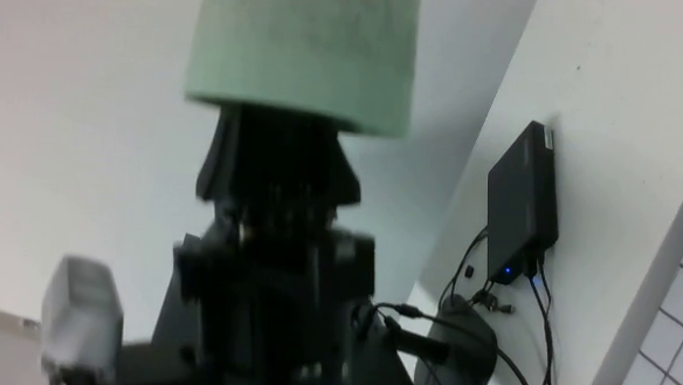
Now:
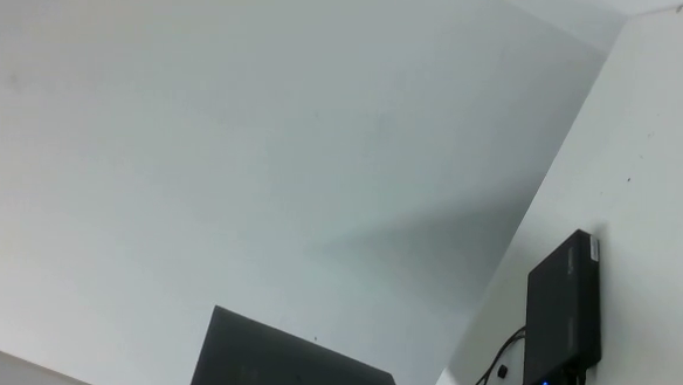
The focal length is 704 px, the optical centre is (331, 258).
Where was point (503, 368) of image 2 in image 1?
[469, 268]
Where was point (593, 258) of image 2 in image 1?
[547, 146]
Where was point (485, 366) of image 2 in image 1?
[453, 271]
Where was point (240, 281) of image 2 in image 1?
[210, 216]
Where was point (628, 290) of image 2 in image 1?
[580, 170]
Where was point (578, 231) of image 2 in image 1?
[532, 122]
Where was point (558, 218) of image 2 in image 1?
[514, 119]
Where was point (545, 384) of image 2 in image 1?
[508, 270]
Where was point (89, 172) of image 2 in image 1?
[48, 115]
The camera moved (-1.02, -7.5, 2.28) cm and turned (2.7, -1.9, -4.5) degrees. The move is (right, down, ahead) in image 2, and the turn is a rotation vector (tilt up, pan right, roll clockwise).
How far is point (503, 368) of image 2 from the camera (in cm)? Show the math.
Match in image 1: (469, 268)
Lens distortion: small
Without the rotation = (469, 268) rotated by (-2.7, 1.9, 4.5) degrees = (491, 313)
Disparity in y = 313 - 368 = -55 px
Pixels from centre = 313 - 258 = 55 px
Depth = (focal length × move down - pixels from centre × move ahead) / disparity = (704 × (-7.5) - 55 × 2.28) / (-55) = (-5280 - 125.4) / (-55) = -5405.4 / (-55) = 98.3 cm
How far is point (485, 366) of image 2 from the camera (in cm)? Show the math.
Match in image 1: (453, 271)
Lens distortion: small
Without the rotation = (453, 271) rotated by (-2.7, 1.9, 4.5) degrees = (475, 315)
Disparity in y = 315 - 366 = -51 px
Pixels from centre = 315 - 258 = 57 px
Depth = (focal length × move down - pixels from centre × move ahead) / disparity = (704 × (-7.5) - 57 × 2.28) / (-51) = (-5280 - 129.96) / (-51) = -5409.96 / (-51) = 106.1 cm
